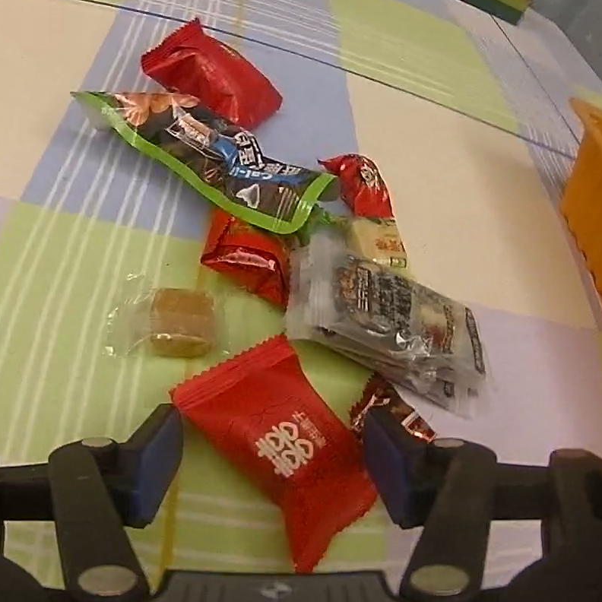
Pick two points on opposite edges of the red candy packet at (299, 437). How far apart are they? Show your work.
True size ≈ 3.1 cm
Endpoints: (247, 476), (332, 413)
Size in the image = √((332 - 247)² + (476 - 413)²) = 106 px
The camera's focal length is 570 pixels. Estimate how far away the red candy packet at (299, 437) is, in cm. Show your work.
Distance from the camera = focal length · true size / size in the image = 570 · 3.1 / 106 = 16.7 cm
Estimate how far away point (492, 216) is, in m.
0.304
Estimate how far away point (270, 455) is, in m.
0.157
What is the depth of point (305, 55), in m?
0.339
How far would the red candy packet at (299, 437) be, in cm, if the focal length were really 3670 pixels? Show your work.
Distance from the camera = focal length · true size / size in the image = 3670 · 3.1 / 106 = 107.3 cm
